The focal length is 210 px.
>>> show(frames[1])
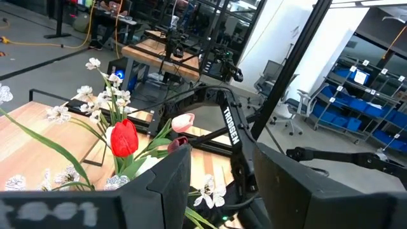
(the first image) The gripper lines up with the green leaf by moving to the left.
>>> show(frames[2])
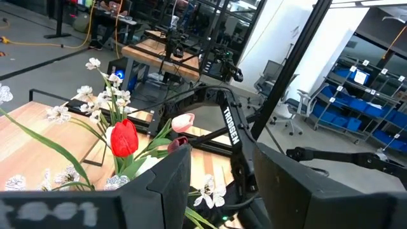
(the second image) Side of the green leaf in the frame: left.
